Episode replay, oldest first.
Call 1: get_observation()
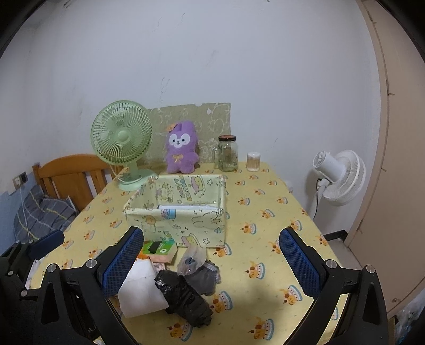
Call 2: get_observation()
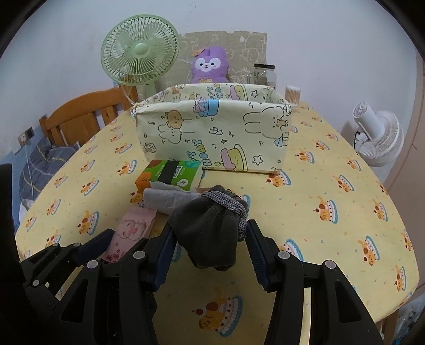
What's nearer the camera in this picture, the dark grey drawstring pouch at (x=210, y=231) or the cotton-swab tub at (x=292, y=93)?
The dark grey drawstring pouch.

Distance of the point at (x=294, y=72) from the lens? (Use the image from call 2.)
Roughly 48.8 centimeters.

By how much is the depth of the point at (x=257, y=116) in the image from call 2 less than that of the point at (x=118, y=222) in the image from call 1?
23.2 centimeters.

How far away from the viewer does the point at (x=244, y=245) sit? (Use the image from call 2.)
Roughly 14.3 centimeters.

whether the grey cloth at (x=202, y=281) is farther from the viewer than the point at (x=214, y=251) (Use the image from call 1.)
No.

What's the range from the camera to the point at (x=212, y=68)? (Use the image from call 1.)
Roughly 58.7 centimeters.

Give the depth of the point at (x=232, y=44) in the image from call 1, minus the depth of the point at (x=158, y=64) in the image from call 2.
19.1 centimeters.

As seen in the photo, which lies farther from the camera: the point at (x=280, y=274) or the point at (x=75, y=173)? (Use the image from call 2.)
The point at (x=75, y=173).

